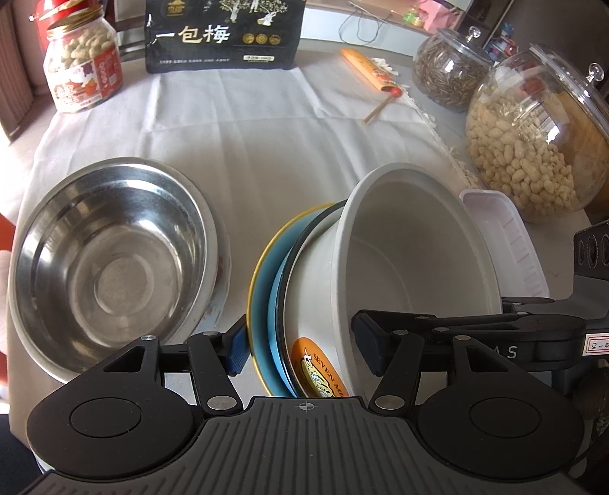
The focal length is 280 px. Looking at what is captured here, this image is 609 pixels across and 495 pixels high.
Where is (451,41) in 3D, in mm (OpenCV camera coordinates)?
(276, -396, 375)

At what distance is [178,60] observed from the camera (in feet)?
1.080

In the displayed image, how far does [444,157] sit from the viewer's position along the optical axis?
0.379 m

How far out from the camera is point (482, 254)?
0.512 feet

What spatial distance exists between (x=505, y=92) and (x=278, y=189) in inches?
14.22

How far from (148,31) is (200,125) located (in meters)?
0.205

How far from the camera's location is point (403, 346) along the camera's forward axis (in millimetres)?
88

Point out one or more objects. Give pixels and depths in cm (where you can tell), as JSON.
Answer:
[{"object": "orange chopstick packet", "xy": [371, 70], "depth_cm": 43.8}, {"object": "black snack bag", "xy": [225, 34], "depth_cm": 31.8}, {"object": "white paper bowl", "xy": [411, 262], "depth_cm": 18.4}, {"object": "steel bowl", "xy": [110, 262], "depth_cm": 20.3}, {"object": "peanut jar", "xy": [82, 64]}, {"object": "white plastic tray", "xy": [506, 243], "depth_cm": 33.4}]

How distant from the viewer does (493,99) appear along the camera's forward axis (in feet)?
1.017

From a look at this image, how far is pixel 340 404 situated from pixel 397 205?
0.133 m

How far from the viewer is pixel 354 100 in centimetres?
39.3

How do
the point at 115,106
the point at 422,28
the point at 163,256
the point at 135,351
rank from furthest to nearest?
the point at 422,28 → the point at 115,106 → the point at 163,256 → the point at 135,351

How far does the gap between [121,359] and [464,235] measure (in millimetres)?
185

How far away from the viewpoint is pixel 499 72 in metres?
0.297

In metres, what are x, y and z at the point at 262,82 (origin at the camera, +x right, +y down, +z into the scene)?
(-0.065, -0.252, 0.368)

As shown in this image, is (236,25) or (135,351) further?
(236,25)

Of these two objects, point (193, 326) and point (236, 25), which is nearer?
point (193, 326)

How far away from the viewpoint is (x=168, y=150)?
0.276 m
